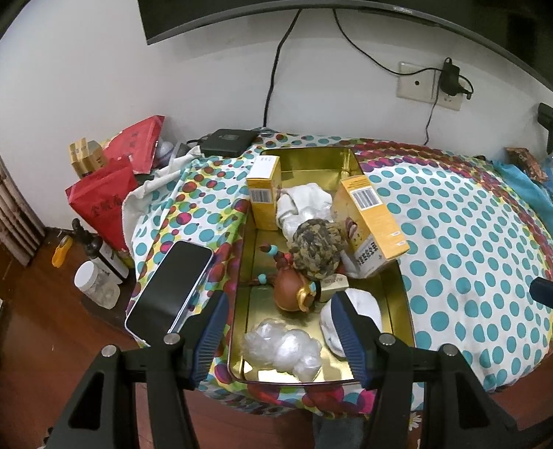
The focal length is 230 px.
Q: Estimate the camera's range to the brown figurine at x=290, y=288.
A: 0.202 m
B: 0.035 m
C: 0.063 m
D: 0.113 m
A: A
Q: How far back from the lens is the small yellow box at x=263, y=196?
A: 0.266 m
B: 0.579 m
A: A
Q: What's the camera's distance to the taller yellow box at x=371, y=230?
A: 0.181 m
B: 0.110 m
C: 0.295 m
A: A
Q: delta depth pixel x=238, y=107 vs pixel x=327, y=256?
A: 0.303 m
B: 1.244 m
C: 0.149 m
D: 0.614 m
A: A
